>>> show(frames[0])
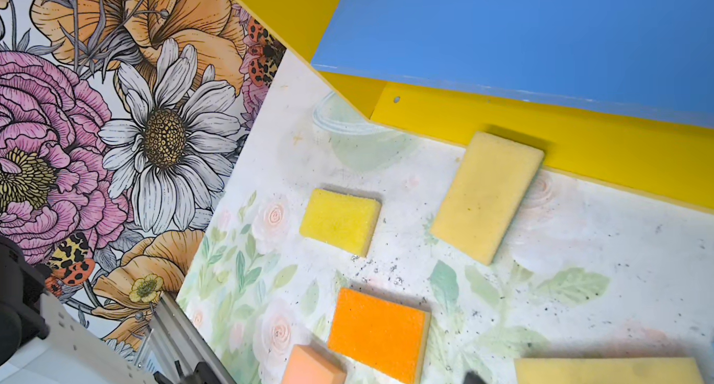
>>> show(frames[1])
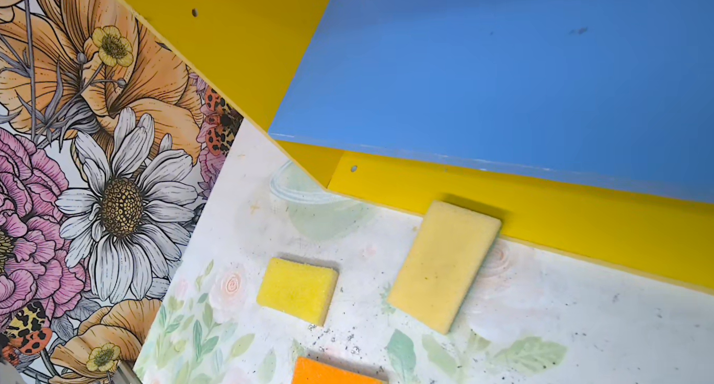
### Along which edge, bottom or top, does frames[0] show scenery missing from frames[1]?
bottom

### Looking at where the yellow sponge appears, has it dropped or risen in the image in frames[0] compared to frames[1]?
risen

